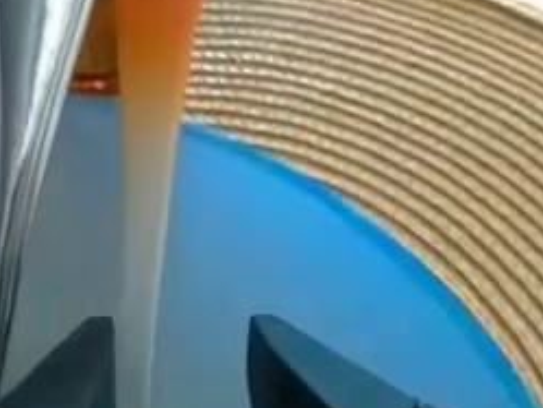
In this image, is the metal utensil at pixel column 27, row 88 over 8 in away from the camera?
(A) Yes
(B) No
B
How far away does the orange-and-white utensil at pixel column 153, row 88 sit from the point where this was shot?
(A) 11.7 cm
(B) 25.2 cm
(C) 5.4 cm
A
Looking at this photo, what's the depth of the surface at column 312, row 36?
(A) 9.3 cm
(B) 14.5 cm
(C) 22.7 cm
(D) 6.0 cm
C
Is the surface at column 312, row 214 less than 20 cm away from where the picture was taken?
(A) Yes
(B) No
A
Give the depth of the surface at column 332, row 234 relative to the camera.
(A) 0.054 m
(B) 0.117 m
B
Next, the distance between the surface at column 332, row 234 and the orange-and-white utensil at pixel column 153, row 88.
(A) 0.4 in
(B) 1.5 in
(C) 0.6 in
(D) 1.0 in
B
